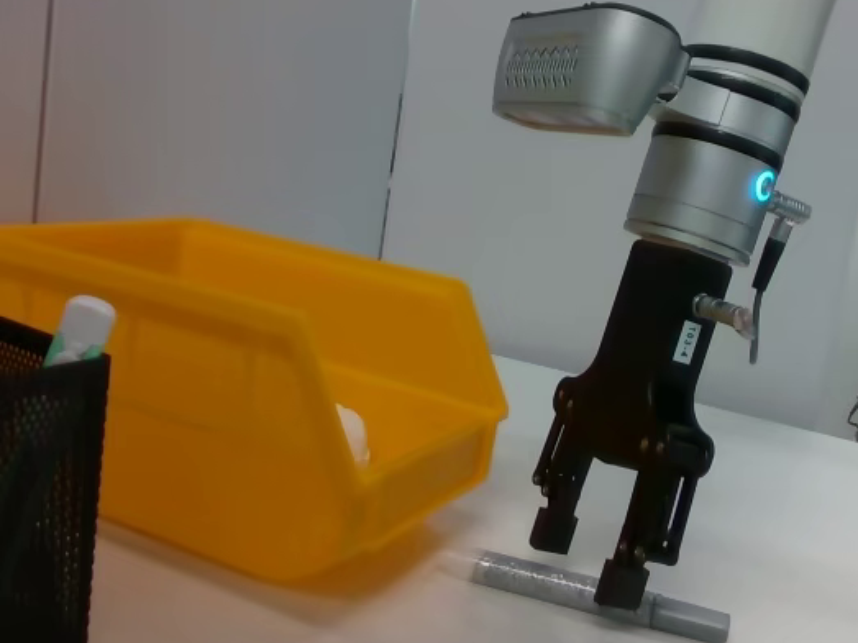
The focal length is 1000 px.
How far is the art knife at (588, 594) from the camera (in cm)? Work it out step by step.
Physical size ≈ 13.2 cm
Edges: (443, 557), (729, 631)
Size in pixels = √((729 - 443)² + (631 - 557)²) = 295 px
Distance from the camera = focal length × physical size / size in pixels = 1000 × 13.2 / 295 = 44.7 cm
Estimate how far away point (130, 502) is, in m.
0.440
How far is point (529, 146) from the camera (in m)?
0.868
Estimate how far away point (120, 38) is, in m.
0.563
